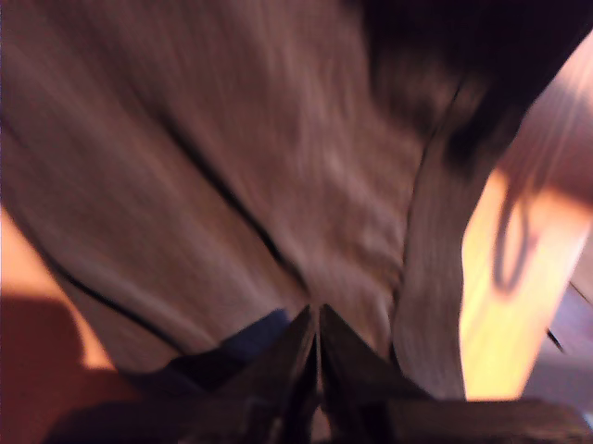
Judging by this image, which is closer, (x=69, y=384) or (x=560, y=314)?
(x=69, y=384)

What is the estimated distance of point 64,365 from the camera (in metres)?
0.129

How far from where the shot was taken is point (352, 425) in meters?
0.081

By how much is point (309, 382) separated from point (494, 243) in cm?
14.6

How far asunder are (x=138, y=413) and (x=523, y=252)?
21.6cm

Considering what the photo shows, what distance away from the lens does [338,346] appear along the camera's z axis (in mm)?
101

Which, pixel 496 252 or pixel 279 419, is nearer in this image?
pixel 279 419

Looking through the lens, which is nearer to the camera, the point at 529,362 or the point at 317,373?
the point at 317,373

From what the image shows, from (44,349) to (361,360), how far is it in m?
0.097

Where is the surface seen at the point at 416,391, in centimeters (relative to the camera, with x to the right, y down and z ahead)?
(2.1, 3.1, 8.1)

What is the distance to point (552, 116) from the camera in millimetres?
236

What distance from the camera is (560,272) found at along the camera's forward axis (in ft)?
0.771

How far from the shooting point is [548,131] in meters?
0.235

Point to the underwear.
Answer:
(278, 166)

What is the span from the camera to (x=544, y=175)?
23.2 centimetres

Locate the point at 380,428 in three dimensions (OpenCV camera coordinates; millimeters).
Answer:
(11, 29, 60)

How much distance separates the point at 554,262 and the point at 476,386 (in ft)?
0.278

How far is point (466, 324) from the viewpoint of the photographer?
0.665ft
